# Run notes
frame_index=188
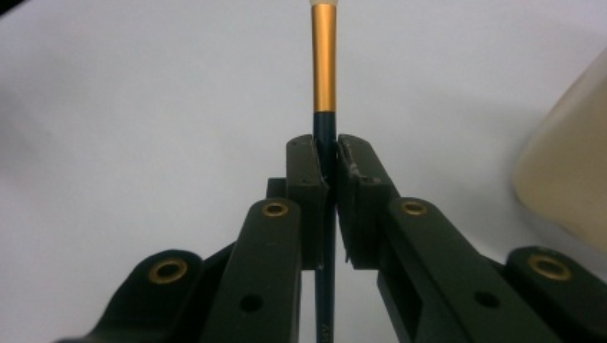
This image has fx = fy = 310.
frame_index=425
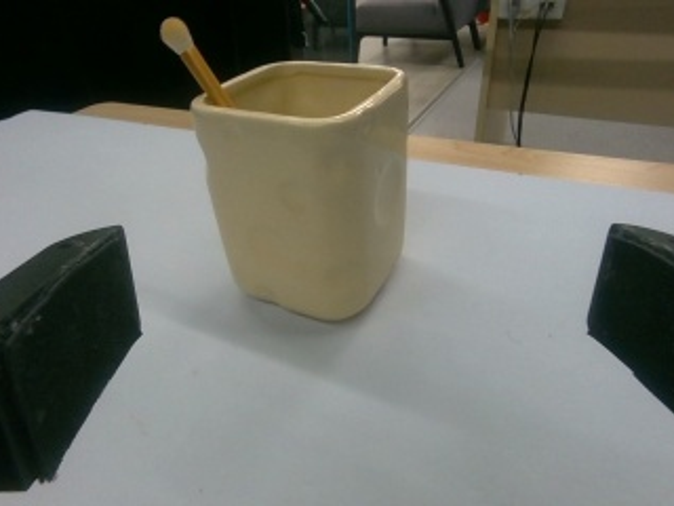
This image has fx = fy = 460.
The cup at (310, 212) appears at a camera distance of 20 centimeters.
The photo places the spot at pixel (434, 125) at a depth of 233 centimeters.
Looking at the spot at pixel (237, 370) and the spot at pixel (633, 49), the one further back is the spot at pixel (633, 49).
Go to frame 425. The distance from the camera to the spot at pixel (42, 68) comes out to 117 centimeters.
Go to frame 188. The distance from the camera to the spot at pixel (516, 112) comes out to 20 centimeters.
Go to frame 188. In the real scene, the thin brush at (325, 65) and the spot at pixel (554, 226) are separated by 16 centimeters, point to point.
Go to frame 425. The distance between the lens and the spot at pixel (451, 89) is 277 centimeters.
